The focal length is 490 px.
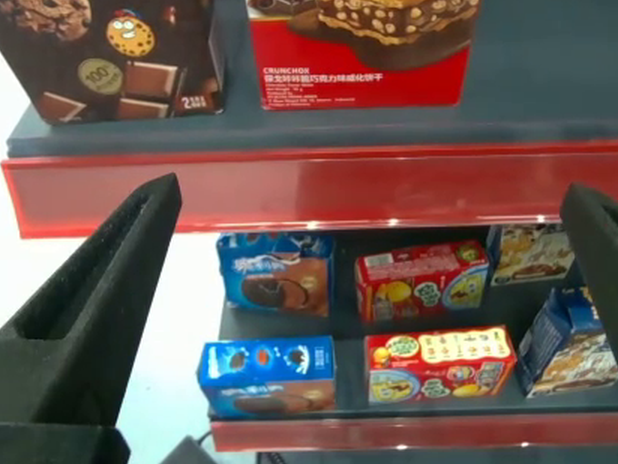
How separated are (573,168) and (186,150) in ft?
0.62

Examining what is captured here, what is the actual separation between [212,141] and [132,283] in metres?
0.15

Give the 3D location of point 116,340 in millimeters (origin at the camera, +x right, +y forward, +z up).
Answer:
(-36, 94, -20)

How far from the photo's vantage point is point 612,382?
1.743ft

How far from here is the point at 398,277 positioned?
1.747 feet

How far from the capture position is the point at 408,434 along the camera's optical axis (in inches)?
21.79

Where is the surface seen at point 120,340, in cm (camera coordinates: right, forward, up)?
(-3.6, 9.6, -2.1)

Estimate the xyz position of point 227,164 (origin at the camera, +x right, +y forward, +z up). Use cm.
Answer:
(-4.0, 24.3, 3.3)

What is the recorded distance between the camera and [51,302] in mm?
87

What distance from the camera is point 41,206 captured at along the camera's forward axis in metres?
0.26

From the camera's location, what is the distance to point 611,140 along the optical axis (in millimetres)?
228

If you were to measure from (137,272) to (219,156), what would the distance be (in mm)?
148

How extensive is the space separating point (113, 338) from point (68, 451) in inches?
1.13

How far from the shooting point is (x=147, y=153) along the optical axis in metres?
0.25

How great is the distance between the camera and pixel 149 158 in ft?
0.81

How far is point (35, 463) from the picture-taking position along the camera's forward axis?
0.06 metres
